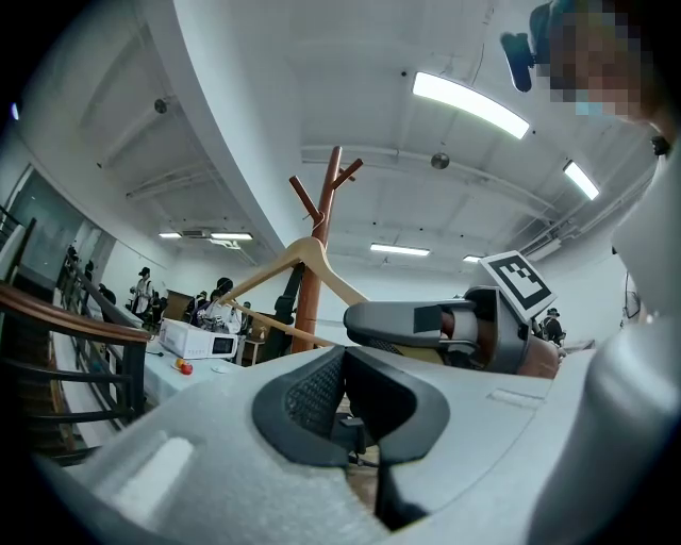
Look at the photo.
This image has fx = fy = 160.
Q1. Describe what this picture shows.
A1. A wide-angle view over a black gripper shows a wooden clothes hanger, a wooden coat rack, a white microwave on a table and people in a large white room with ceiling lights.

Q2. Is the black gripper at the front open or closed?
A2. The gripper is open, with a gap between its jaws.

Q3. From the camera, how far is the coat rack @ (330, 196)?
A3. about 1.1 ft

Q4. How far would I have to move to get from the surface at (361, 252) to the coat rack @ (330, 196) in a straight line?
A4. about 12.9 ft

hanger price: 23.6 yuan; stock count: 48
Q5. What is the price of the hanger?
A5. The hanger costs 23.6 yuan.

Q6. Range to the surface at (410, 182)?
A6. about 7.5 ft

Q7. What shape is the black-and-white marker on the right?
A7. The marker is square.

